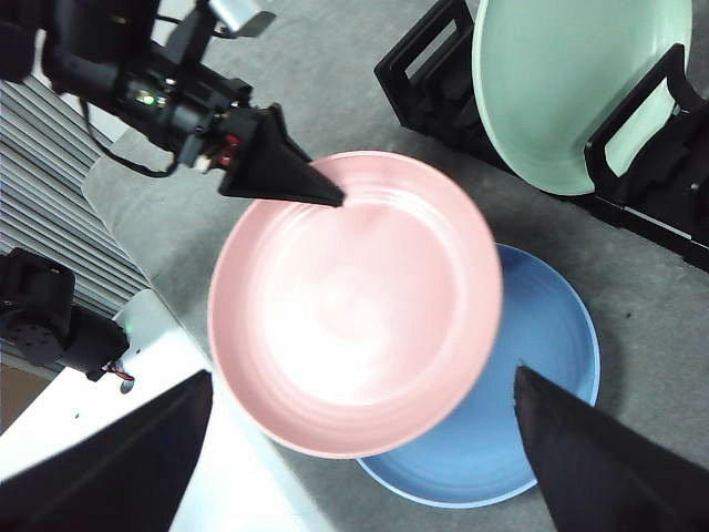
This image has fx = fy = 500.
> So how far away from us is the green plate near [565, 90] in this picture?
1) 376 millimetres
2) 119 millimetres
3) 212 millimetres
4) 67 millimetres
1)
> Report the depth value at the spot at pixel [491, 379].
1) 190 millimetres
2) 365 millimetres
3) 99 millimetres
2)
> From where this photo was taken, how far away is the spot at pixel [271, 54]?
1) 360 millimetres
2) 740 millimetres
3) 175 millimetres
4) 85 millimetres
2)
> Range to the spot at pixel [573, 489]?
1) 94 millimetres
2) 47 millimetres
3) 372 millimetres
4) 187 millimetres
1)
